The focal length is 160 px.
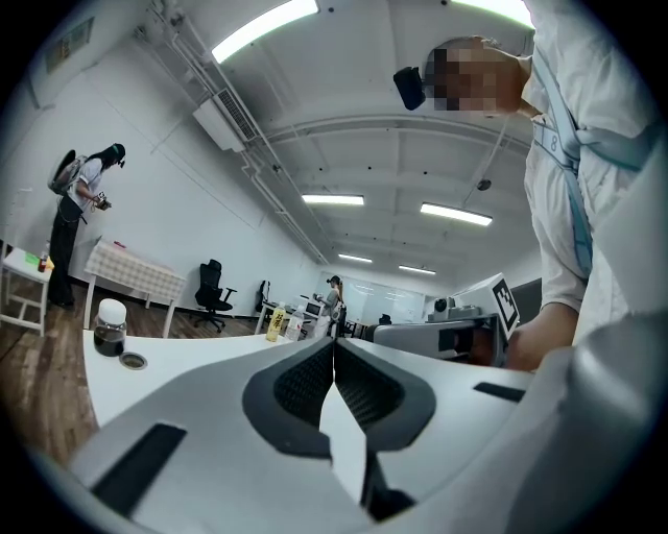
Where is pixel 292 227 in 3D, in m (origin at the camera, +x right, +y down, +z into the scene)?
(-1.194, -1.045, 4.429)

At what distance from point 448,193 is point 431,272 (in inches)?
111.90

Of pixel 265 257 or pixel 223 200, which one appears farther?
pixel 265 257

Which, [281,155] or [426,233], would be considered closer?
[281,155]

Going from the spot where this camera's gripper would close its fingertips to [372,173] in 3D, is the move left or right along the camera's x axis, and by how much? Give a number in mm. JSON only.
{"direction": "right", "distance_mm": 767}

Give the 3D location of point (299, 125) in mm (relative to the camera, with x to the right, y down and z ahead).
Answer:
(-542, -2154, 1954)

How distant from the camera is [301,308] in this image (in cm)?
79.8

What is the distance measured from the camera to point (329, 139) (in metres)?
2.359

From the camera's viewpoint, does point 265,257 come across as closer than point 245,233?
No

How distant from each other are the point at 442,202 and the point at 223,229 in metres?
4.610

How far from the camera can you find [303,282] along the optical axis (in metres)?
6.285

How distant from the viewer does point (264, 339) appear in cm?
72.5

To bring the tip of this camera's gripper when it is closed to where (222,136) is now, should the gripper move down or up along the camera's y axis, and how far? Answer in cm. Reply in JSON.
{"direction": "up", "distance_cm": 206.7}

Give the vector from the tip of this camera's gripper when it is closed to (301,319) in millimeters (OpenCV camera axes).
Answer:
(-177, 236, 667)

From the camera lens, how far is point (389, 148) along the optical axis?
2237 millimetres

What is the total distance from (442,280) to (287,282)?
575.4cm

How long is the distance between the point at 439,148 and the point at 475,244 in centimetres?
340.4

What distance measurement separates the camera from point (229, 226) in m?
2.816

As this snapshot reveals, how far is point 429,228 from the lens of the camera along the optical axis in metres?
3.975

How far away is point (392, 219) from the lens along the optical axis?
4161mm

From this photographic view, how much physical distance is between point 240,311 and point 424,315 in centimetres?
594.1

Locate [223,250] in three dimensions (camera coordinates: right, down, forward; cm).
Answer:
(-222.7, -26.2, 281.0)

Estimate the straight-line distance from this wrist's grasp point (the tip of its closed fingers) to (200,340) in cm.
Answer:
61.6

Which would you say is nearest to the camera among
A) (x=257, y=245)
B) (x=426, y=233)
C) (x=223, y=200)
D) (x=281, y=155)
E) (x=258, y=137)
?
(x=258, y=137)

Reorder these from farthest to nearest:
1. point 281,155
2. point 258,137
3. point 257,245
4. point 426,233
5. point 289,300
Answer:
point 289,300
point 426,233
point 257,245
point 281,155
point 258,137

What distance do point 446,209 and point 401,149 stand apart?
124.2 cm

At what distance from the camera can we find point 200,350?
0.371 meters
